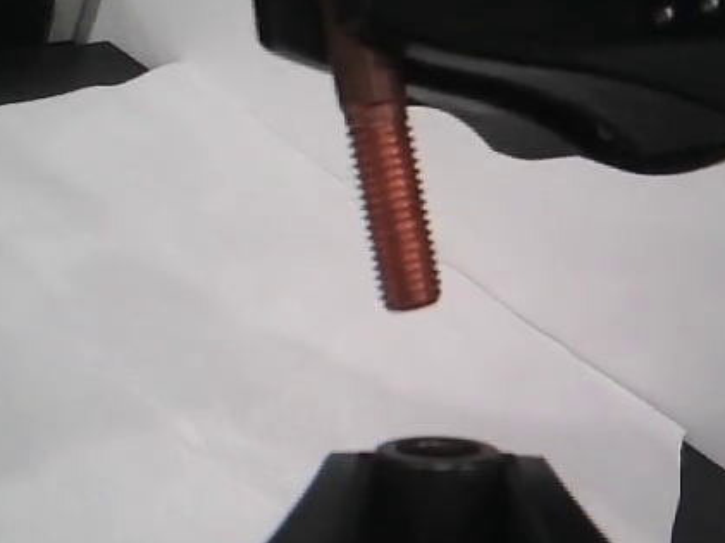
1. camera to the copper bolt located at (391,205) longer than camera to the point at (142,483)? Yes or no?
No
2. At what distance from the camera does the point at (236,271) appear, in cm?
About 61.4 centimetres
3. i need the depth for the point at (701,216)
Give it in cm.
About 65.0 centimetres
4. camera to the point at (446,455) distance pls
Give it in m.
About 0.109 metres
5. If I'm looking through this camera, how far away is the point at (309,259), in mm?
About 670 millimetres
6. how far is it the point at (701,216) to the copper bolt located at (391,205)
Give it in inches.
About 23.7 inches
